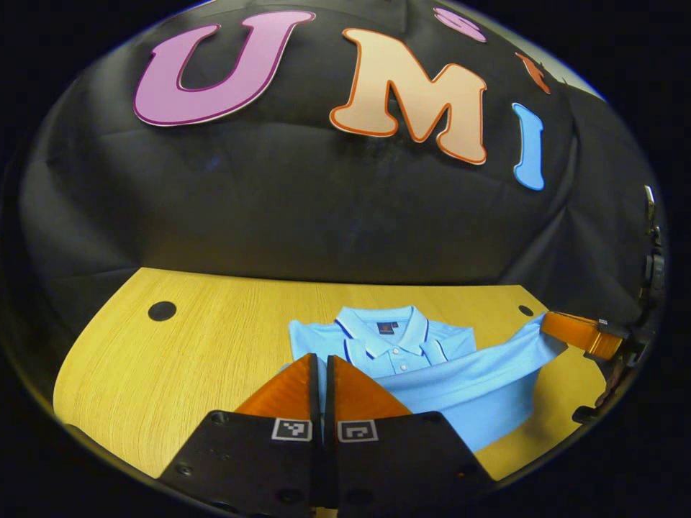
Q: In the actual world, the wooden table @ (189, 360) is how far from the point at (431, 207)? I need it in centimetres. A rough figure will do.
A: 49 cm
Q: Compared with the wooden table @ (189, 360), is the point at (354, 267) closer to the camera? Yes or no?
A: no
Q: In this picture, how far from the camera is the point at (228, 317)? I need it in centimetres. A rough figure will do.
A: 32 cm
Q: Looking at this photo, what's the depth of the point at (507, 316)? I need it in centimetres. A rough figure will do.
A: 44 cm
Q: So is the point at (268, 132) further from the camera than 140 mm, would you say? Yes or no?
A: yes
